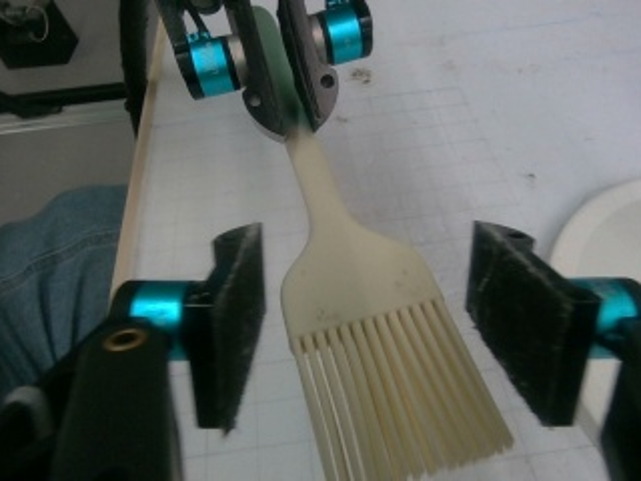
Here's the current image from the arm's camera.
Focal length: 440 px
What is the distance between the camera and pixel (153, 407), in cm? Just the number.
5.3

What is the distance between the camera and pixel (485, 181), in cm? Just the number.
28.2

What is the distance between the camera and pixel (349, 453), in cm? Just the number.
7.1

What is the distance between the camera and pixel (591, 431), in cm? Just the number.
18.9

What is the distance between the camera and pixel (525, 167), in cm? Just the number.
28.6

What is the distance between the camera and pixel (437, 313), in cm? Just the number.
8.4

